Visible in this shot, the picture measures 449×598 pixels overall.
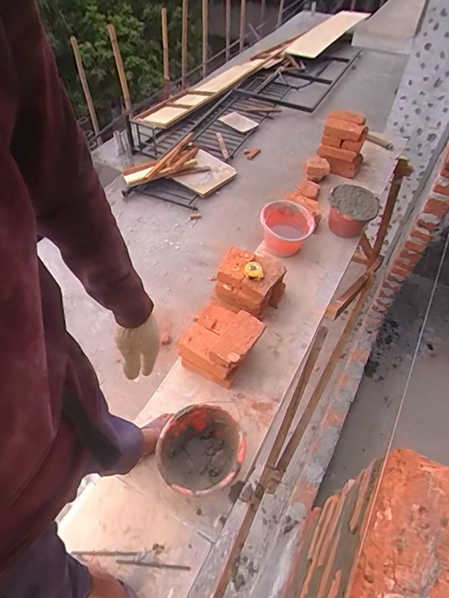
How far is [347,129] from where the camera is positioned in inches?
75.19

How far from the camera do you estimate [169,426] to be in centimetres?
105.1

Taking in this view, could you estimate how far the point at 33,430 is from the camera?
0.799ft

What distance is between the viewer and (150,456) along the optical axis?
1.140 metres

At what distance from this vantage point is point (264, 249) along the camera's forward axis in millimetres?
1749

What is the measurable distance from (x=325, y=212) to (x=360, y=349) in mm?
1141

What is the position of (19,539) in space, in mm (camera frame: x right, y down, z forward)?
(-195, 229, 352)

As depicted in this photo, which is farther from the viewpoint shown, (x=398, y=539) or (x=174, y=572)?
(x=174, y=572)

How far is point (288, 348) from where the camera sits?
141.5 centimetres

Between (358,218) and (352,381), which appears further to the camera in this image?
(352,381)

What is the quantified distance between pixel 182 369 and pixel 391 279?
1494mm

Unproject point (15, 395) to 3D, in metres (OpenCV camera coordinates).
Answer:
(-0.124, 0.057, 0.219)

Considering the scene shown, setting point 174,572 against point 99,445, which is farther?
point 174,572

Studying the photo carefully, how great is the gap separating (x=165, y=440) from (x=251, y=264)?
660mm

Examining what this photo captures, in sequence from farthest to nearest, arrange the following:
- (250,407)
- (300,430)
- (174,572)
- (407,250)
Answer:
1. (407,250)
2. (300,430)
3. (250,407)
4. (174,572)

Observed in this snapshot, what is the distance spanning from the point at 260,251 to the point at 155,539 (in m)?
1.222

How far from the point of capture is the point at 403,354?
2660 millimetres

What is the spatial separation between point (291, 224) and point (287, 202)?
133 millimetres

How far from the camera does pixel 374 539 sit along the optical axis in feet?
1.351

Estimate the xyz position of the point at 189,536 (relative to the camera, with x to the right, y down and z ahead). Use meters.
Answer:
(-0.096, 0.657, 1.026)

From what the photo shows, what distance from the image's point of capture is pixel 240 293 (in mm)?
1355

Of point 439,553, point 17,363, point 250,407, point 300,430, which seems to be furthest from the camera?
point 300,430

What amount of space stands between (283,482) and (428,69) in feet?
8.536
